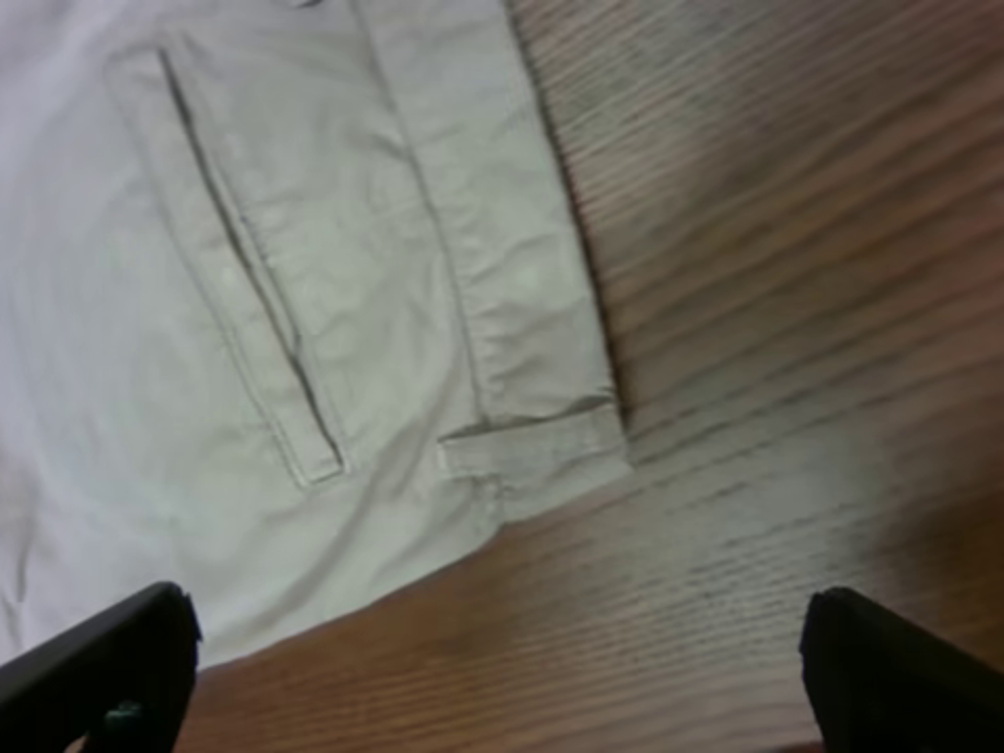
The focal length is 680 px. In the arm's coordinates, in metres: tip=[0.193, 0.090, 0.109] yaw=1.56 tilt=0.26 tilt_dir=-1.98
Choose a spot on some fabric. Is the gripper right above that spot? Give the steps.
Fabric: at (222, 373)
Where the gripper would land: (586, 385)
Error right in the picture ~ -0.129 m
Error up in the picture ~ -0.013 m
Picture right, in the arm's axes = (cos(yaw), sin(yaw)) = (cos(1.56), sin(1.56)) = (0.011, 1.000)
Picture up, in the arm's axes = (-sin(yaw), cos(yaw)) = (-1.000, 0.011)
Move = error right * picture right + error up * picture up = -0.129 * (0.011, 1.000) + (-0.013) * (-1.000, 0.011) = (0.012, -0.129) m
Goal = tip + move = (0.193, 0.090) + (0.012, -0.129) = (0.205, -0.039) m
Length of the move = sqrt(0.012**2 + (-0.129)**2) = 0.130 m
Lined up (within 0.02 m)? 0.130 >= 0.02, so no
